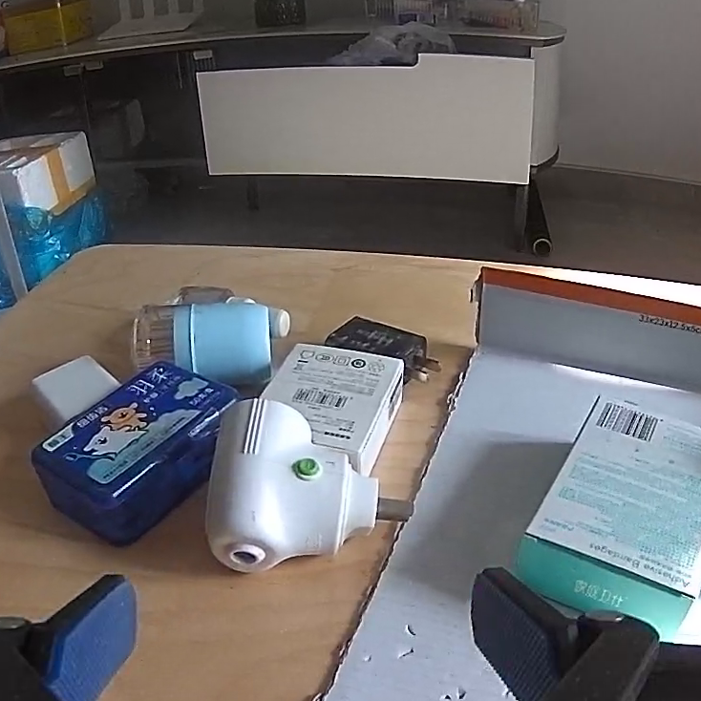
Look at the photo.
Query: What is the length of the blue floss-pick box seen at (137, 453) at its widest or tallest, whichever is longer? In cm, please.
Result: 9.7 cm.
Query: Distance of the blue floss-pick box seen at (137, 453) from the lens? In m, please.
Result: 0.301 m.
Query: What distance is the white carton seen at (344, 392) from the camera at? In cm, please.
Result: 33.5 cm.
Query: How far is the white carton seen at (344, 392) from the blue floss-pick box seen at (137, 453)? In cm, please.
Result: 10.0 cm.
